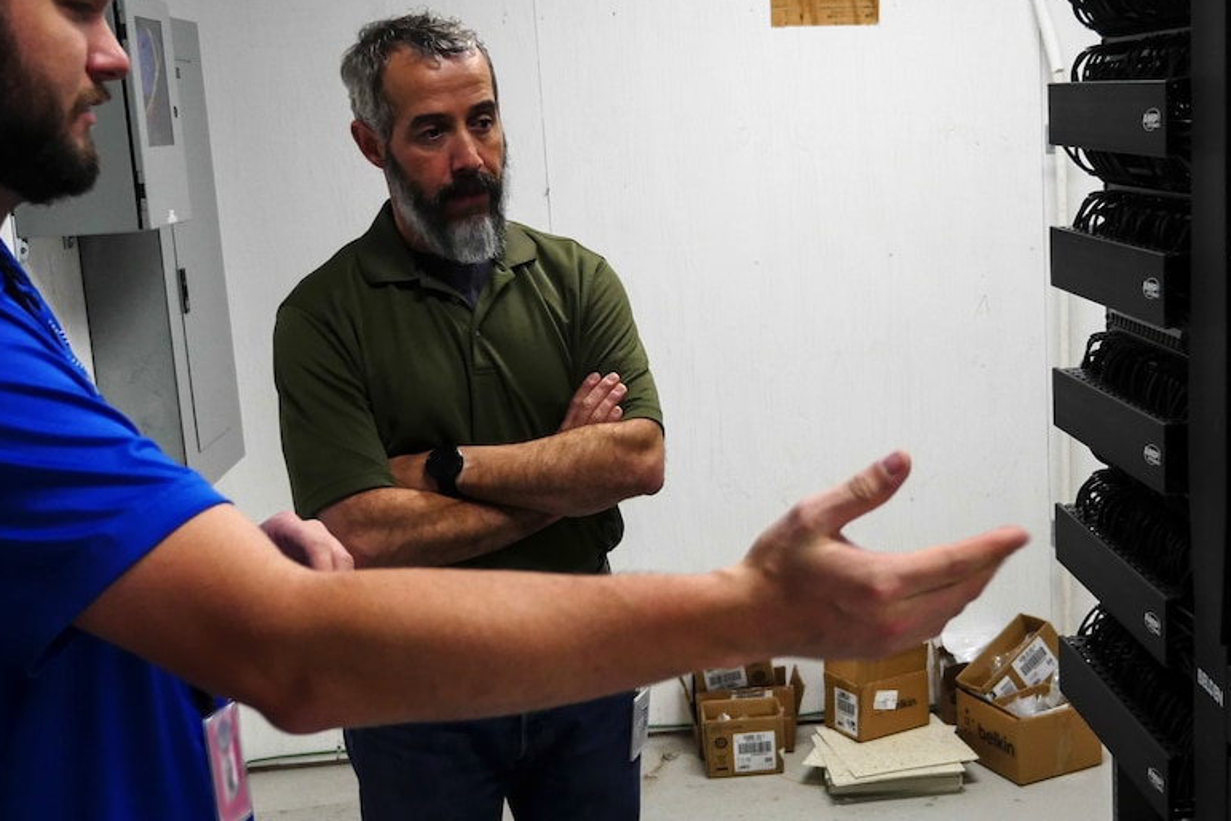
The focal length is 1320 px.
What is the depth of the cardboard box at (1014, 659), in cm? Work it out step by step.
Edge pixels: (976, 698), (1051, 624)
Actual size ≈ 28.7 cm
Size in pixels = sqrt((1051 - 976)^2 + (698 - 624)^2) = 105 px
Depth = focal length * actual size / size in pixels = 1320 * 28.7 / 105 = 360.8 cm
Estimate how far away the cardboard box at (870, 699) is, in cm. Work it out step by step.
Edge pixels: (824, 694), (929, 694)
Actual size ≈ 28.8 cm
Size in pixels = 929 - 824 = 105 px
Depth = focal length * actual size / size in pixels = 1320 * 28.8 / 105 = 362.1 cm
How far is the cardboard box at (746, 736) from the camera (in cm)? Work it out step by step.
Edge pixels: (698, 732), (783, 732)
Actual size ≈ 23.1 cm
Size in pixels = 783 - 698 = 85 px
Depth = focal length * actual size / size in pixels = 1320 * 23.1 / 85 = 358.7 cm
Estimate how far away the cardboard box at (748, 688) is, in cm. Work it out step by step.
Edge pixels: (686, 691), (805, 691)
Actual size ≈ 33.8 cm
Size in pixels = 805 - 686 = 119 px
Depth = focal length * actual size / size in pixels = 1320 * 33.8 / 119 = 374.9 cm
